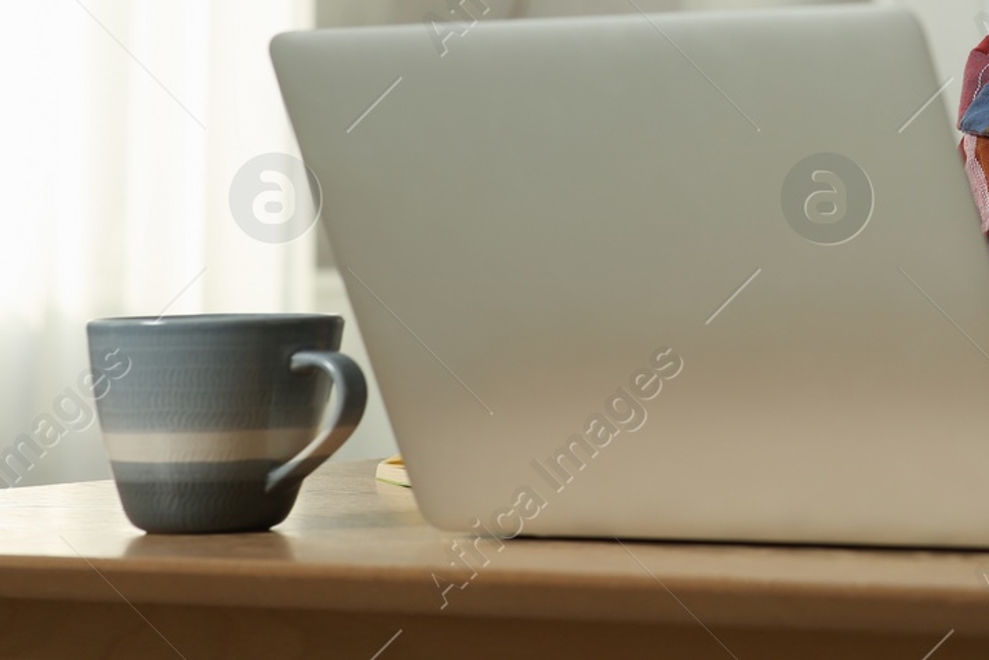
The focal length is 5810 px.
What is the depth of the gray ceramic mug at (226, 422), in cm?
261.2
